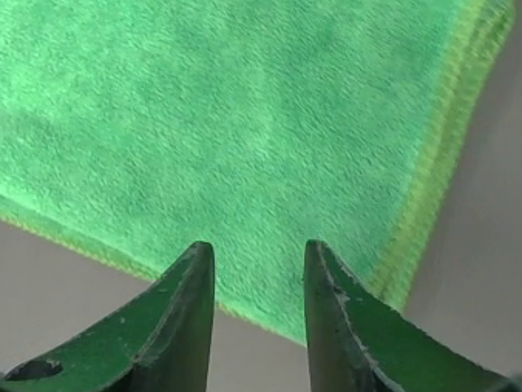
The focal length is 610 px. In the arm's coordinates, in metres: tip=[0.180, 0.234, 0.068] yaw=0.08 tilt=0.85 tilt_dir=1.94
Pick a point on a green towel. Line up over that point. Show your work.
Green towel: at (141, 28)
Going straight down, the gripper lands at: (309, 225)
Gap right in the image: about -0.058 m
Gap up in the image: about 0.065 m
Image right, in the arm's axes = (cos(yaw), sin(yaw)) = (cos(0.08), sin(0.08)) = (0.997, 0.080)
Image up, in the arm's axes = (-sin(yaw), cos(yaw)) = (-0.080, 0.997)
Move = gap right * image right + gap up * image up = -0.058 * (0.997, 0.080) + 0.065 * (-0.080, 0.997) = (-0.063, 0.060) m
Target = tip + move = (0.180, 0.234) + (-0.063, 0.060) = (0.117, 0.294) m
Distance to move = sqrt((-0.063)^2 + 0.060^2) = 0.087 m
Lined up before the move (within 0.02 m)? 0.087 >= 0.02, so no
